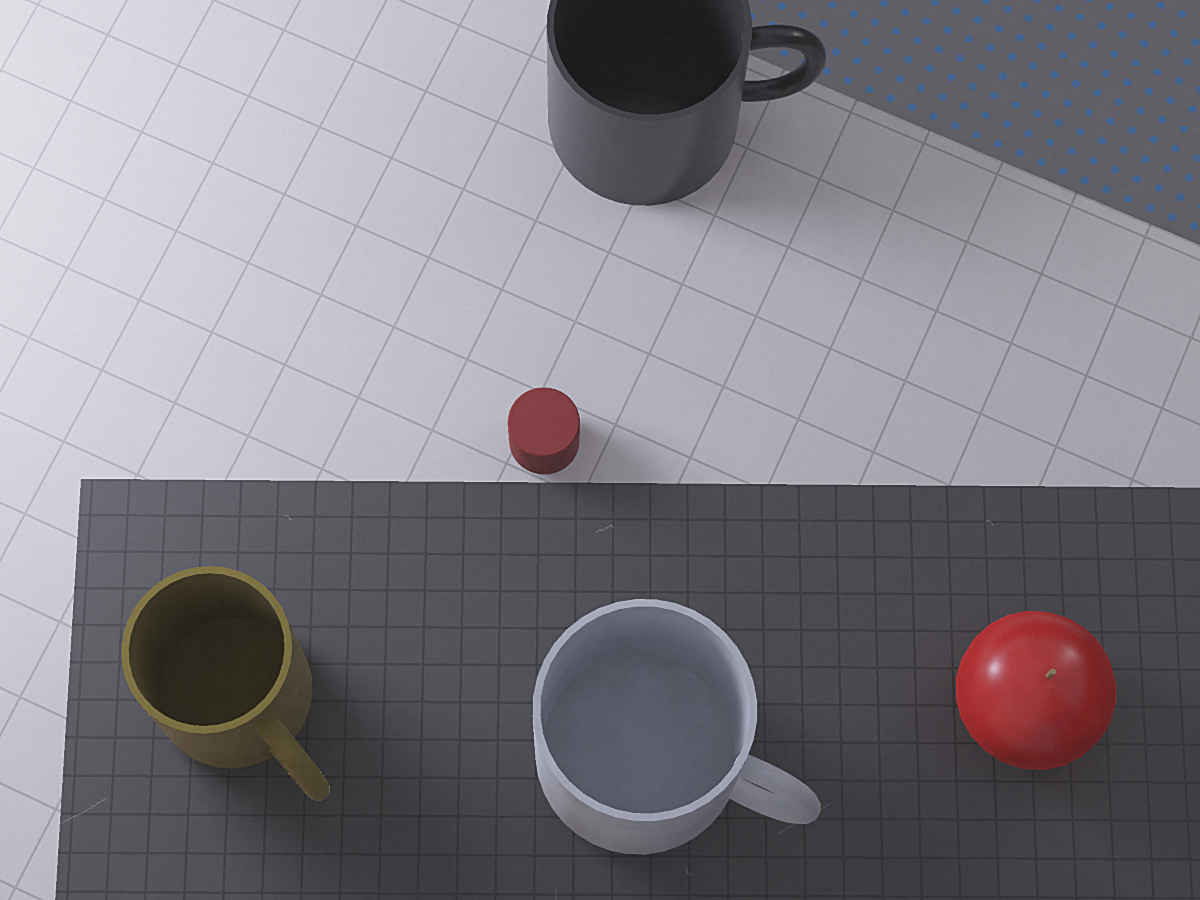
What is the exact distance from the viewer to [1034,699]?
3.589 feet

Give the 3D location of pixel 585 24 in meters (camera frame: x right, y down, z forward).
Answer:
(-0.007, -0.197, 1.206)

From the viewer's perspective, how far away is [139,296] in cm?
120.3

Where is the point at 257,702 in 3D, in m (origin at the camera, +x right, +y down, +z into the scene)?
(-0.151, 0.111, 1.147)

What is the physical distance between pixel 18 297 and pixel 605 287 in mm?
270

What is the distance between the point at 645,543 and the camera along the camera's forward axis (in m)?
1.17

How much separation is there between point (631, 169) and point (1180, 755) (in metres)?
0.36

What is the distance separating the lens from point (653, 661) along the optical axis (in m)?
1.16

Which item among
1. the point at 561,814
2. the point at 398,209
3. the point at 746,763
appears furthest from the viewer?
the point at 398,209

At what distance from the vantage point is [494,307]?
120.4cm

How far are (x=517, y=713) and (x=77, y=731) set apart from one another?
19.3 cm

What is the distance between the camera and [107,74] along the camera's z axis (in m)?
1.23

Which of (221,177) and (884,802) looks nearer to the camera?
(884,802)

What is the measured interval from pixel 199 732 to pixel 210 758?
2.62 inches

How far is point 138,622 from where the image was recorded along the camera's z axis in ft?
3.52

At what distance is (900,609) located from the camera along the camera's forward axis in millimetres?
1167

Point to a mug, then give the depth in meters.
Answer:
(656, 79), 1.232 meters
